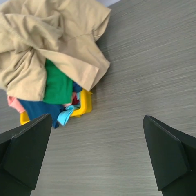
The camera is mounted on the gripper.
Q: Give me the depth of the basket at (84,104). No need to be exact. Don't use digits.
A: forty centimetres
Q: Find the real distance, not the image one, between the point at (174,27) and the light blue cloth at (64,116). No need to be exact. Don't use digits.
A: thirty-five centimetres
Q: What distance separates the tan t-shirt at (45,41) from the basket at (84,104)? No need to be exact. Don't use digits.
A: seventeen centimetres
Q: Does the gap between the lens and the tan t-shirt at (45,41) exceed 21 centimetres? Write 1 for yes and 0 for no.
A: 1
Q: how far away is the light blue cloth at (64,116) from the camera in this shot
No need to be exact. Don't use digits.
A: forty-one centimetres
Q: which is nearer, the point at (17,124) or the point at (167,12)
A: the point at (167,12)
